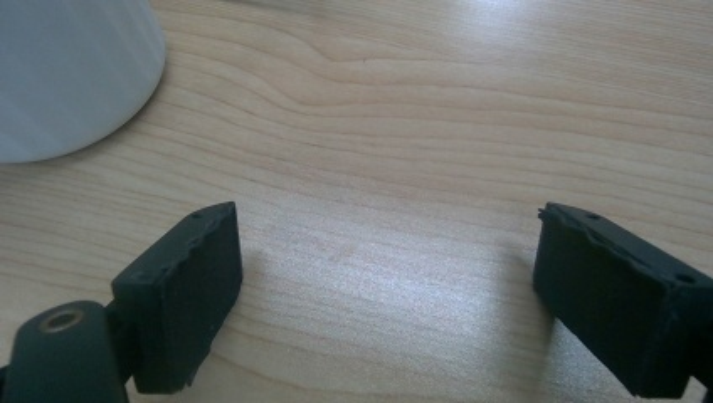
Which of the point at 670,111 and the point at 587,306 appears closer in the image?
the point at 587,306

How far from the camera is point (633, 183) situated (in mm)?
117

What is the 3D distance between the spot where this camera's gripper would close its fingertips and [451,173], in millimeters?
28

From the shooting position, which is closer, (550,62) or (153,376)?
(153,376)

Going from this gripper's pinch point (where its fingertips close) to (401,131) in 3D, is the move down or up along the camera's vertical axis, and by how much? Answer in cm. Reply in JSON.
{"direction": "up", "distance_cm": 3.1}

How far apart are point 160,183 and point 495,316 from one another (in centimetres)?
10.9

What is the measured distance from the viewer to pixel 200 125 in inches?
5.08

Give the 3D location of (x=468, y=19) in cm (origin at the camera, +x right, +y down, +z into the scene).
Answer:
(4.8, -7.8, 15.6)

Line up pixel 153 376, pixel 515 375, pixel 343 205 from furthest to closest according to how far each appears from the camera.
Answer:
pixel 343 205, pixel 515 375, pixel 153 376

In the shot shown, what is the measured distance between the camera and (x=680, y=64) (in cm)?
14.3

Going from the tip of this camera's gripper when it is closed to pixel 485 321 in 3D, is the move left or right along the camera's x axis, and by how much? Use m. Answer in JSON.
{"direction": "right", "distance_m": 0.026}

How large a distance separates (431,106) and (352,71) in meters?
0.034

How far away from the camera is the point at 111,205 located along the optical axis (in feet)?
0.374

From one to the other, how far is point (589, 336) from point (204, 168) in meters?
0.114

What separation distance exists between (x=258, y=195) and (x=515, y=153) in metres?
0.086

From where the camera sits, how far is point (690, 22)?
0.154m

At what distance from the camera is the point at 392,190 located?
0.382 ft

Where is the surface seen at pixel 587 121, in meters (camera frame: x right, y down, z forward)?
(0.083, -0.028, 0.130)

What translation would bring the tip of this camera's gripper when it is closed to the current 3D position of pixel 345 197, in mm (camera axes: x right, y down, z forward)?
(-12, -8, 3)

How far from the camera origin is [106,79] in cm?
11.1

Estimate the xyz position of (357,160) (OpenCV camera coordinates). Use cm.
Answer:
(0.0, -1.4, 12.2)

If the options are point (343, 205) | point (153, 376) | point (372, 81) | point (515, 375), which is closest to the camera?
point (153, 376)

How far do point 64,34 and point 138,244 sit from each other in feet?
0.194

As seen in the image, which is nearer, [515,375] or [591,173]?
[515,375]

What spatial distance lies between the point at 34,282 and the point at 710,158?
21.4 centimetres

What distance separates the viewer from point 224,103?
134 millimetres

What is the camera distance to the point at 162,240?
6.9cm
